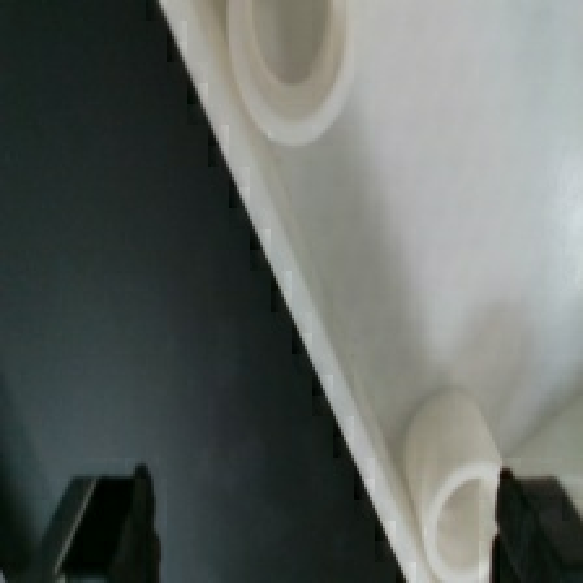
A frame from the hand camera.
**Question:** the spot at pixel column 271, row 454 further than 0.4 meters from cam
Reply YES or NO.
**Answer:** NO

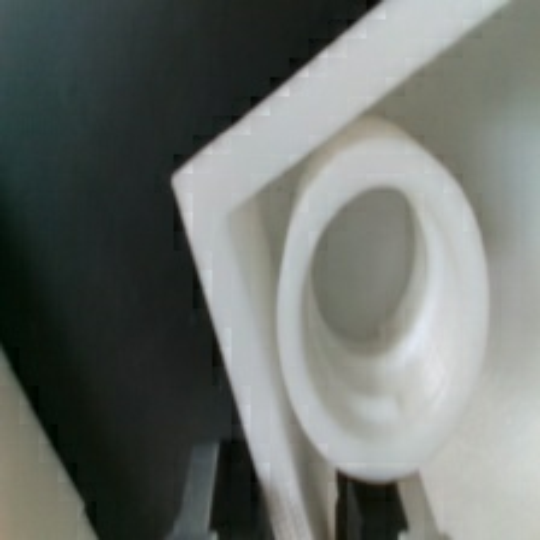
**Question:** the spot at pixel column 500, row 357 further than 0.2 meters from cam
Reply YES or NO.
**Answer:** NO

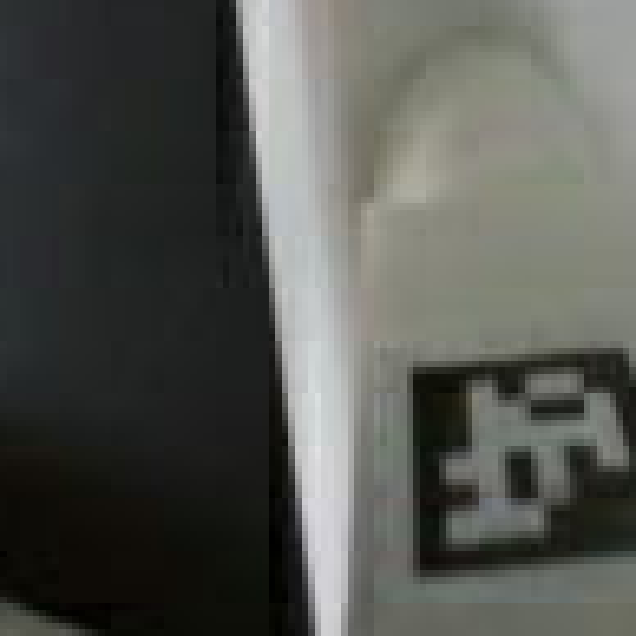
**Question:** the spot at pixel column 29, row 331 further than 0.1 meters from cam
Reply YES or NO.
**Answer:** YES

